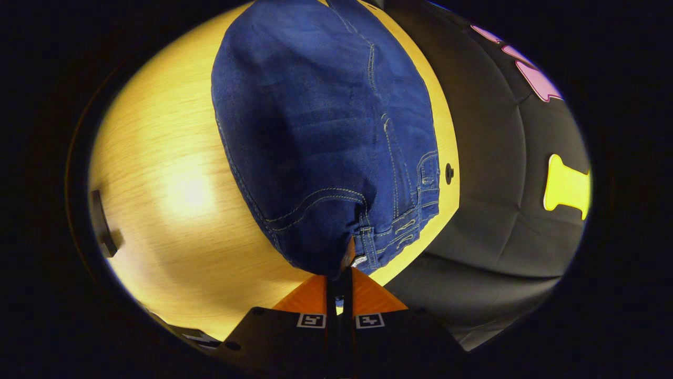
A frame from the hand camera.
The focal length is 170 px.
How much further from the camera does point <327, 119> appear to be than point <199, 137>?

About 5 cm.

Which has the larger depth value, point <478, 179> or point <376, 187>?

It would be point <478, 179>.

Work out how much farther point <415, 283> lies from the camera than point <346, 154> does.

Around 32 cm deeper.

how far away is the waist @ <368, 237> from point <199, 137>

They're about 17 cm apart.

Length of the straight line joining point <415, 283> and point <478, 179>?

Best guess: 43 cm.

Does point <250, 182> appear deeper in the image than the waist @ <368, 237>?

No

how far apart point <376, 187> and point <327, 119>

Roughly 8 cm.

Find the distance between point <250, 182> and point <346, 154>.

About 8 cm, straight-line.

